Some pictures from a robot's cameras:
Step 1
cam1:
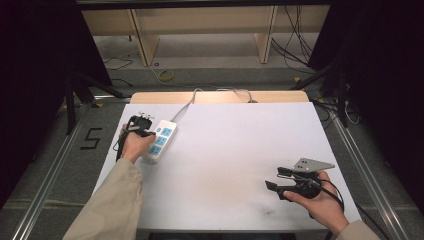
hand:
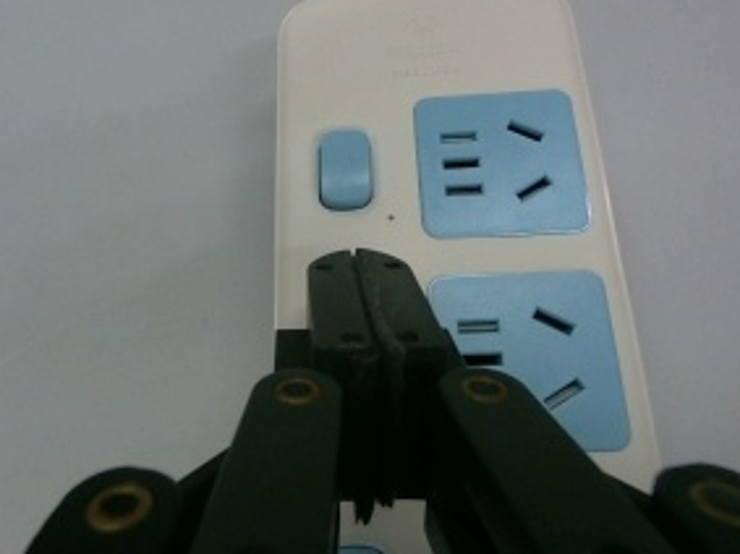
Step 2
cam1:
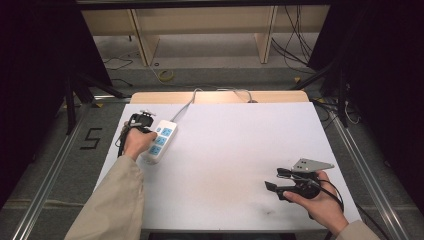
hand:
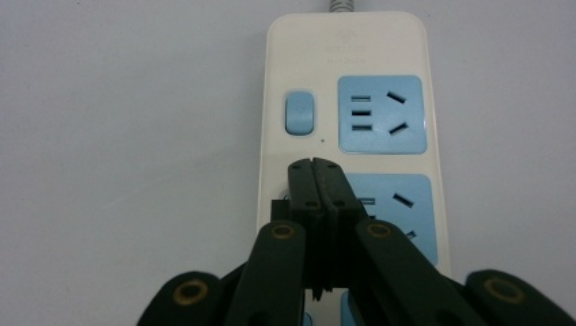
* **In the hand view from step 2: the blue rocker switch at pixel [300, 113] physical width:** 1.1 centimeters
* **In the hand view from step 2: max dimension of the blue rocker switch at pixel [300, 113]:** 1.8 centimeters
